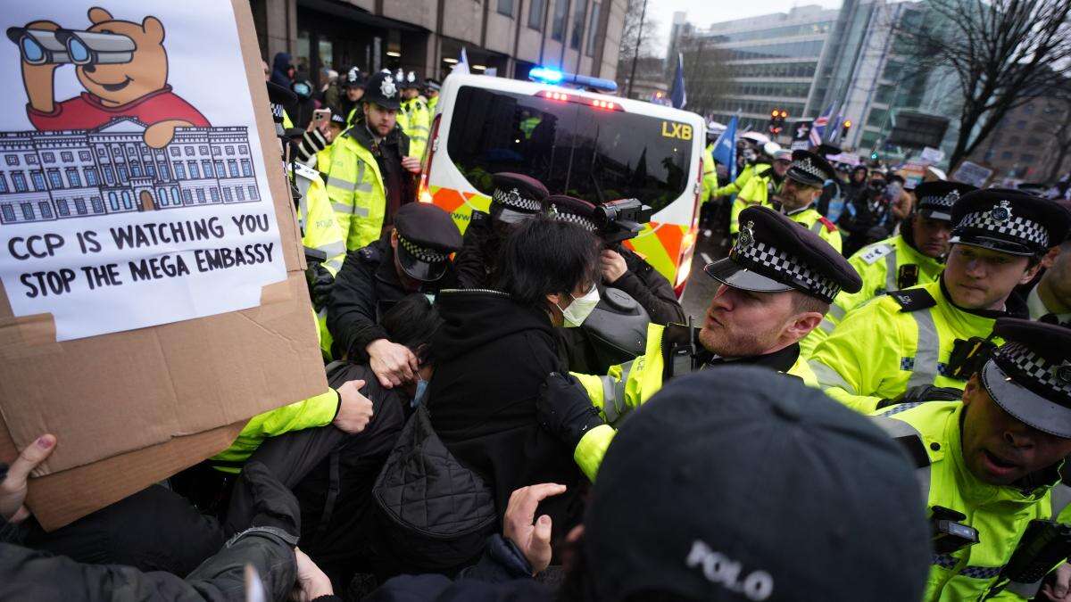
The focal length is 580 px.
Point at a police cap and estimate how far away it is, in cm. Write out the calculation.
Location: (783, 259)
Edge pixels: (733, 248), (861, 278)
Span in the image = √((861 - 733)² + (278 - 248)²) = 131 px
Physical span ≈ 26.2 cm
Depth = focal length × physical span / span in the image = 580 × 26.2 / 131 = 116.0 cm
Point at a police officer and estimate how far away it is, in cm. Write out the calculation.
Location: (729, 332)
Edge pixels: (562, 425), (832, 249)
Span in the image = √((832 - 562)² + (425 - 249)²) = 322 px
Physical span ≈ 64.6 cm
Depth = focal length × physical span / span in the image = 580 × 64.6 / 322 = 116.4 cm
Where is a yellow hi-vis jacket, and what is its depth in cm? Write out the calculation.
Location: (633, 394)
Edge pixels: (573, 452), (800, 358)
Span in the image = √((800 - 573)² + (452 - 358)²) = 246 px
Physical span ≈ 52.6 cm
Depth = focal length × physical span / span in the image = 580 × 52.6 / 246 = 124.0 cm
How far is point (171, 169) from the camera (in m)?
0.75
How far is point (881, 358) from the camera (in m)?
1.53
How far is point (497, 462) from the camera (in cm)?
108.0
